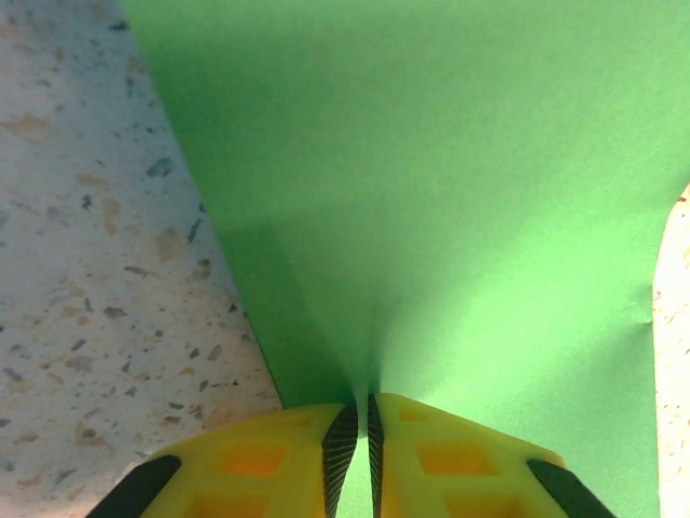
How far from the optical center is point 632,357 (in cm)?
11.9

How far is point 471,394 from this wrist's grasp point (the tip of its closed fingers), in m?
0.030

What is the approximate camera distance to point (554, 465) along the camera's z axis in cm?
6.1

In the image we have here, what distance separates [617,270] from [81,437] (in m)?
0.118

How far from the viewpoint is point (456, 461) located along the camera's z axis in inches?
2.71

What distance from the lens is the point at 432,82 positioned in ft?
0.217

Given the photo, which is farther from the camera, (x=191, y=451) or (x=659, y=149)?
(x=659, y=149)

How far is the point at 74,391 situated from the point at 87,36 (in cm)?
5.1

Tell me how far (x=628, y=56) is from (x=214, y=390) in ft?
0.319

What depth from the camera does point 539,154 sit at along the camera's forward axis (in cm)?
8.0

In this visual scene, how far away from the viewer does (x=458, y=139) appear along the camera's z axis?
7.2cm

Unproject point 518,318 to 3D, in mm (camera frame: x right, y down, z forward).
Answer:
(40, 14, 96)

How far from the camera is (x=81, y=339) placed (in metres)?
0.062

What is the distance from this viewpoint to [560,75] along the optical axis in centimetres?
7.4

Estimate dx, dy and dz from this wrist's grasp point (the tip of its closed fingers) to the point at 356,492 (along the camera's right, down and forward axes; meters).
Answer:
(0.001, 0.023, 0.008)

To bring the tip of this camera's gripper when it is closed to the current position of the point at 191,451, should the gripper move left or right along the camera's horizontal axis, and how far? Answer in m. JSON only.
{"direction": "left", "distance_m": 0.025}

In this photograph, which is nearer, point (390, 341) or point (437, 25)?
point (437, 25)

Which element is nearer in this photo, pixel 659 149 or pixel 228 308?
pixel 228 308

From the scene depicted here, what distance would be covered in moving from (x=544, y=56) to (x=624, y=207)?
1.71 inches

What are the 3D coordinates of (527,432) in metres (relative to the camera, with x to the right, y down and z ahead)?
(0.050, 0.048, 0.114)

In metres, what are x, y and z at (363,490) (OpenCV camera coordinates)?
(0.005, 0.057, 0.102)

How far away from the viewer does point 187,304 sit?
2.60 inches

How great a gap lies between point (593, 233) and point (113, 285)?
96 mm

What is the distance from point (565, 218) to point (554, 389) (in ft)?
0.162

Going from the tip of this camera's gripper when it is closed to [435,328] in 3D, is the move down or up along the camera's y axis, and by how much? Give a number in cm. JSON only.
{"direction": "up", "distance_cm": 2.0}
